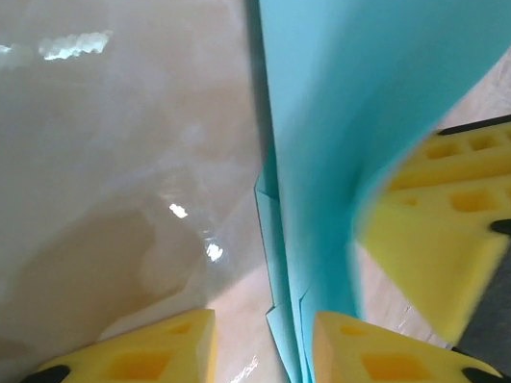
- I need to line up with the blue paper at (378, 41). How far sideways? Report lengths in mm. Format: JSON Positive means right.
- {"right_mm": 34}
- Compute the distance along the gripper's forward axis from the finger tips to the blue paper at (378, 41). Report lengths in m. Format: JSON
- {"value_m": 0.054}
